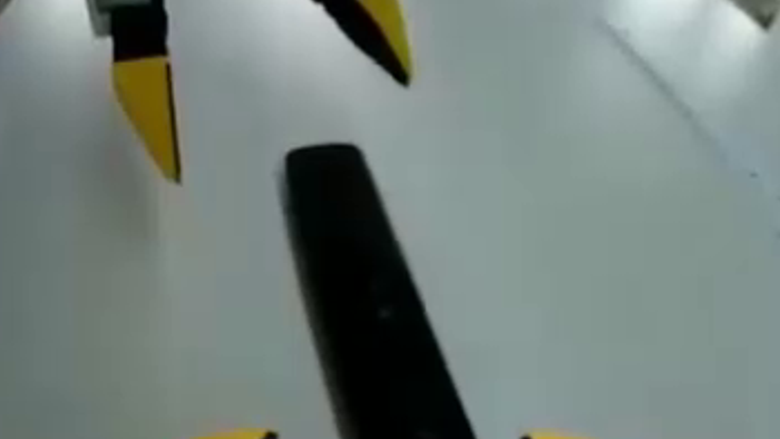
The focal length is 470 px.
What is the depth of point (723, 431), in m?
0.162
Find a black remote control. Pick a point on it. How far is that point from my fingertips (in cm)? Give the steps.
Where the fingertips would meet: pixel (432, 399), depth ≈ 12.8 cm
Black remote control: pixel (393, 386), depth ≈ 15.0 cm
Forward = object depth - fingertip depth = 15.0 - 12.8 = 2.2 cm
Right of the fingertips ≈ -1.1 cm
Down from the fingertips ≈ 0.5 cm
Straight-line distance = √(forward² + right² + down²) = √(2.2² + (-1.1)² + 0.5²) = 2.5 cm
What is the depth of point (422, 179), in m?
0.231
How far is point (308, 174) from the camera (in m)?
0.206
